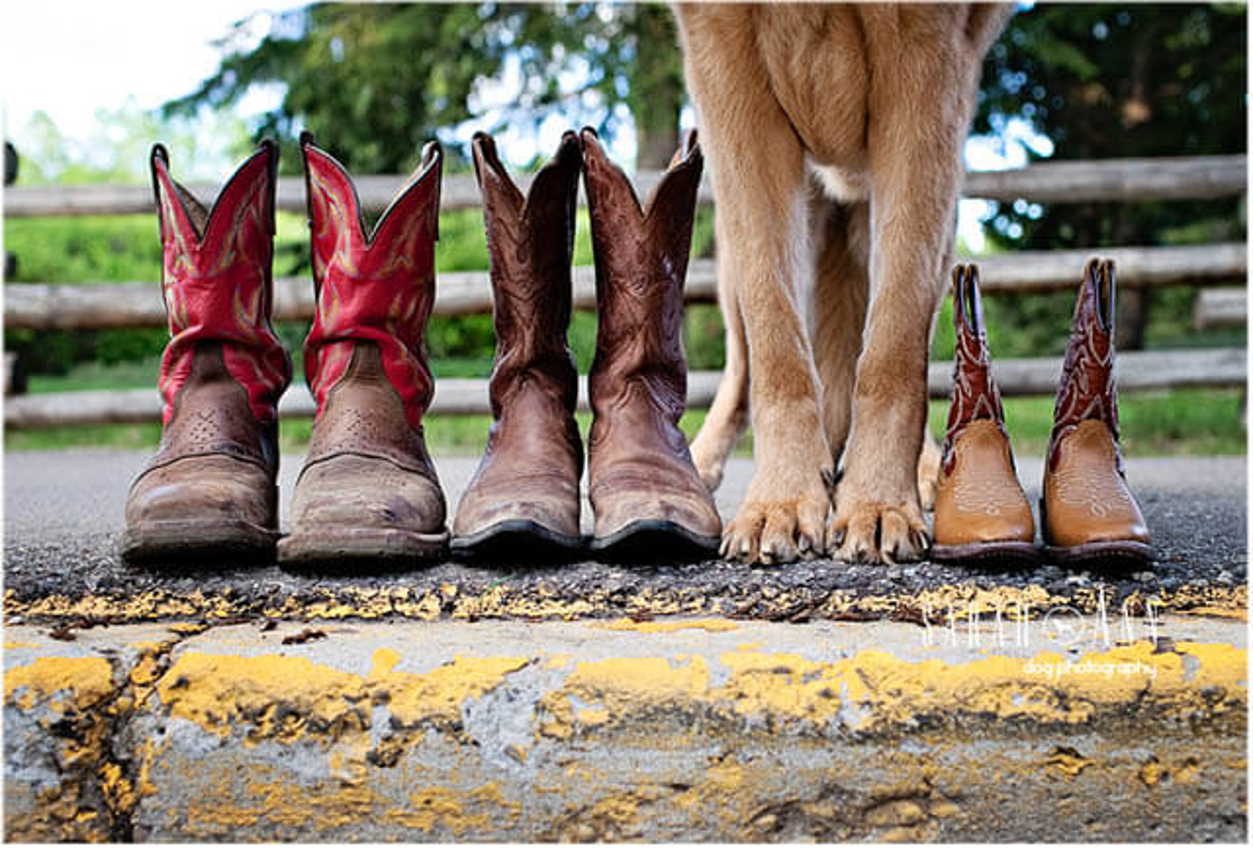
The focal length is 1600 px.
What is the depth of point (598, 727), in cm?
88.8
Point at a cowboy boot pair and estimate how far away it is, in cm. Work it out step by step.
Position in the image: (617, 377)
Opposite edges: (590, 130), (590, 545)
Span in pixels = 545 − 130 = 415 px
Physical span ≈ 29.2 cm
Depth = focal length × physical span ÷ span in pixels = 1600 × 29.2 ÷ 415 = 112.6 cm
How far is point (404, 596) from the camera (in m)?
1.00
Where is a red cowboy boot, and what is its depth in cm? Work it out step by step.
Position in the image: (369, 377)
Opposite edges: (361, 561), (427, 145)
Span in pixels = √((427 − 361)² + (561 − 145)²) = 421 px
Physical span ≈ 28.8 cm
Depth = focal length × physical span ÷ span in pixels = 1600 × 28.8 ÷ 421 = 109.5 cm
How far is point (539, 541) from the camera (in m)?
1.04
